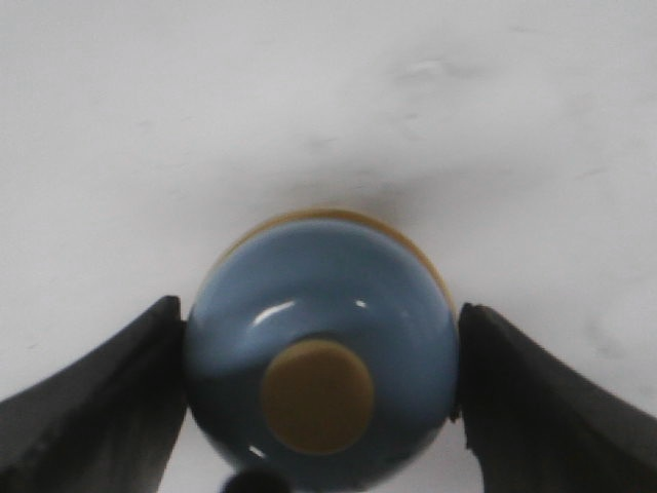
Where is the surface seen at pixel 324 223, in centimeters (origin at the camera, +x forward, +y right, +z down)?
(10.3, -0.1, 0.0)

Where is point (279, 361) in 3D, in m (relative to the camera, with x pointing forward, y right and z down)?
(0.087, -0.009, 0.024)

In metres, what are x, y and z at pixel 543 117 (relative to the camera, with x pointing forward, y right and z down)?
(0.171, 0.072, -0.036)

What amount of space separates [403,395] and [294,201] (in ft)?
0.300

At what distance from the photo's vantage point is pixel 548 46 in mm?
172

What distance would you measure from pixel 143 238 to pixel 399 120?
3.74 inches

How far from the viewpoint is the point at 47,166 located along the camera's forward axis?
0.558 feet

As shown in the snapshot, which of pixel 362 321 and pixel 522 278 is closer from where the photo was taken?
pixel 362 321

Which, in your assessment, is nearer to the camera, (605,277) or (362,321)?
(362,321)

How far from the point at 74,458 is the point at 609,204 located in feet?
0.550

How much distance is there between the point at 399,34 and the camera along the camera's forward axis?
0.564ft

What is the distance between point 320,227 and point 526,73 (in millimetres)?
111

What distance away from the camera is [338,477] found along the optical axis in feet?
0.302

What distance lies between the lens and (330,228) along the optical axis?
10.1cm

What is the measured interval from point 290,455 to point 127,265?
103 millimetres

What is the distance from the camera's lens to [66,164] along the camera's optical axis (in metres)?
0.170

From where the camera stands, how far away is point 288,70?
172mm

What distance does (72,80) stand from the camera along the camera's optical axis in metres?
0.171

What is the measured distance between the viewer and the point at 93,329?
168 mm

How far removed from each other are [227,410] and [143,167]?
0.104 metres
